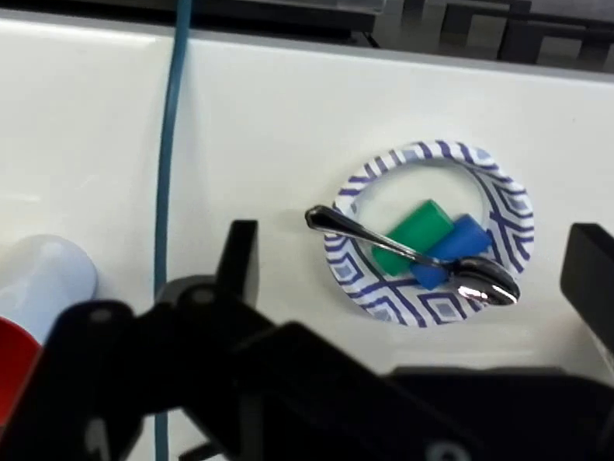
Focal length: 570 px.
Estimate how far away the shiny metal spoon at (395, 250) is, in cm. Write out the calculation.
Real size ≈ 16.5 cm
Endpoints: (306, 221), (519, 292)
Size in the image = sqrt((519 - 306)^2 + (292 - 221)^2) = 225 px
Distance from the camera = focal length * real size / size in the image = 570 * 16.5 / 225 = 41.8 cm
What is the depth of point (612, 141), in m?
0.420
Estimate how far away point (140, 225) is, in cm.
44.4
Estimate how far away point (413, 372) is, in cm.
9.5
